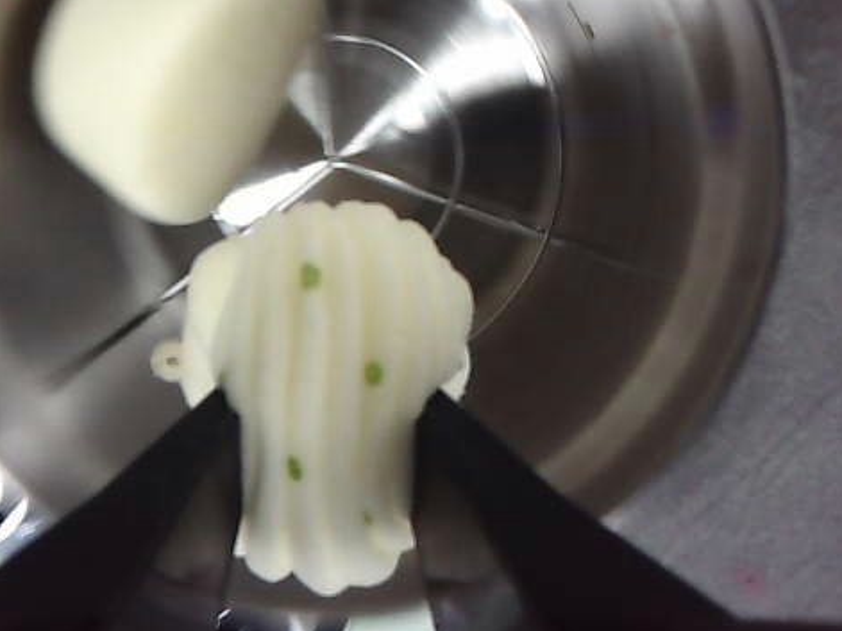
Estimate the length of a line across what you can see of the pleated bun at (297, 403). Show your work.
True size ≈ 5.4 cm
Endpoints: (247, 565), (361, 202)
Apparent size = sqrt((361 - 247)^2 + (565 - 202)^2) = 380 px
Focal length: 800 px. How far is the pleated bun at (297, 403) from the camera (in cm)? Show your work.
Distance from the camera = focal length * true size / apparent size = 800 * 5.4 / 380 = 11.4 cm
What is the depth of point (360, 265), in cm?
11.1
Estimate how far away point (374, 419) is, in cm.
10.6
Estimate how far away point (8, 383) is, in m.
0.151
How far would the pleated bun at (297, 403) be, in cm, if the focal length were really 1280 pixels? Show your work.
Distance from the camera = focal length * true size / apparent size = 1280 * 5.4 / 380 = 18.2 cm
